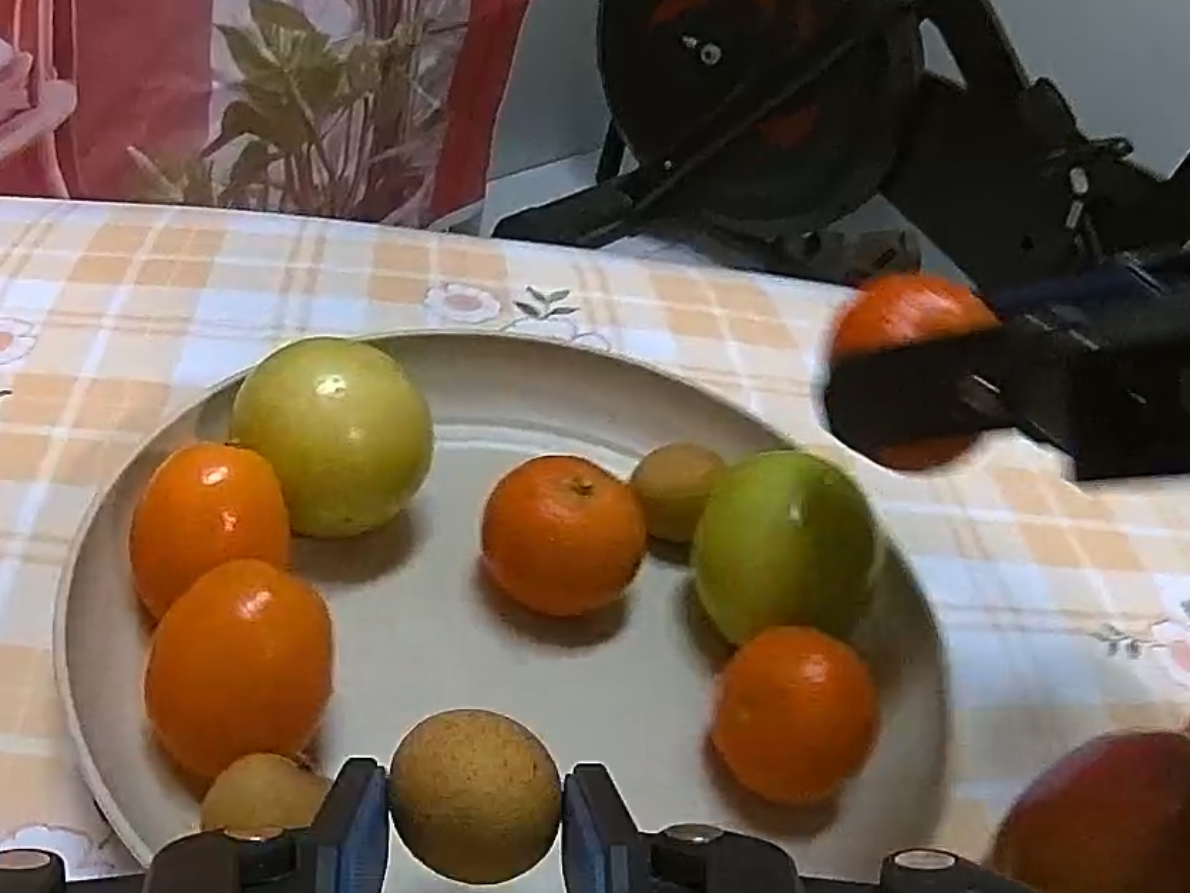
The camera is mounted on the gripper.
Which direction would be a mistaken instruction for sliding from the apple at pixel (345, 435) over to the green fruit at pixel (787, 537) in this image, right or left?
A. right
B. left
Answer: B.
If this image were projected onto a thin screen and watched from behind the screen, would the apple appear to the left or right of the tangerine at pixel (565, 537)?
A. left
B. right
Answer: B.
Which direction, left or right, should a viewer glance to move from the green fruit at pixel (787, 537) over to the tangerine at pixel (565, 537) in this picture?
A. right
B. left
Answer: B.
